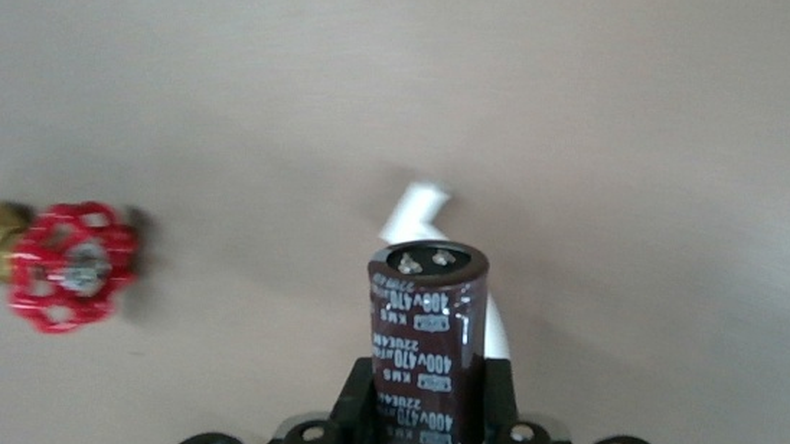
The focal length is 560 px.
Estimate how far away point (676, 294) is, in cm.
23.2
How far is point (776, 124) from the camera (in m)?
0.22
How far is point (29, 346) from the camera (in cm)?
24.4
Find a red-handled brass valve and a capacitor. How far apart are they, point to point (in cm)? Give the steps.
Red-handled brass valve: at (65, 261), depth ~ 19.7 cm
Capacitor: at (427, 283), depth ~ 13.1 cm
Difference in the image plane ~ 13.4 cm
Depth difference = 19.7 - 13.1 = 6.6 cm
Total distance = sqrt(difference in the image plane**2 + depth difference**2) = sqrt(13.4**2 + 6.6**2) = 14.9 cm
